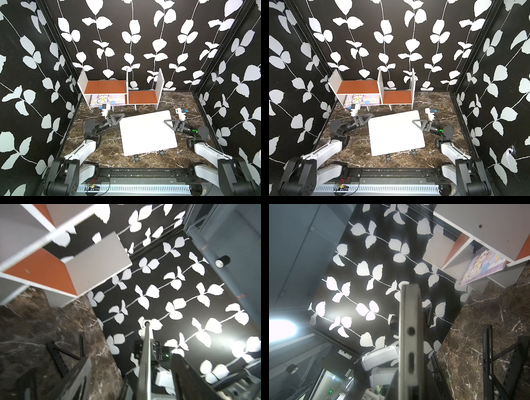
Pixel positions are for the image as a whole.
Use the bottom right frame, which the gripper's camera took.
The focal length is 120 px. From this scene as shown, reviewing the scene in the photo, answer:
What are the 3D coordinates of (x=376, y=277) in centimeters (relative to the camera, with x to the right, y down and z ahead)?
(-15.5, -15.4, 85.3)

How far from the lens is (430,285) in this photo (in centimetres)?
81.3

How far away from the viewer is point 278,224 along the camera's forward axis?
7.047ft

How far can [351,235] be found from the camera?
0.857 metres

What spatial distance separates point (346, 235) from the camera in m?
0.861

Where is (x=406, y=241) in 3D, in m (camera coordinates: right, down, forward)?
(0.052, -0.380, 0.821)

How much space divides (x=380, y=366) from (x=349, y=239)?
782 mm

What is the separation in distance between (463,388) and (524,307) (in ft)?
1.054

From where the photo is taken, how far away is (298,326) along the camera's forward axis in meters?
0.796

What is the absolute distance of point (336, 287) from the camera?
2.908 ft

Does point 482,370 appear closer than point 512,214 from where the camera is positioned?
No

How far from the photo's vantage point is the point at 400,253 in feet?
2.718

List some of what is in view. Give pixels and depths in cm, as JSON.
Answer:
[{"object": "stand", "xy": [487, 353], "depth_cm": 26.7}]

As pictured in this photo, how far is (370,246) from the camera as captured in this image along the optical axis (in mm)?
847

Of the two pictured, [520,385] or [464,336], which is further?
[464,336]

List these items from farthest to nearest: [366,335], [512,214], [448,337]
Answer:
[366,335]
[448,337]
[512,214]

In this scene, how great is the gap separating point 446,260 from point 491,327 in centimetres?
37.1

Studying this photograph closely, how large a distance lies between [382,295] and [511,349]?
72.2 centimetres
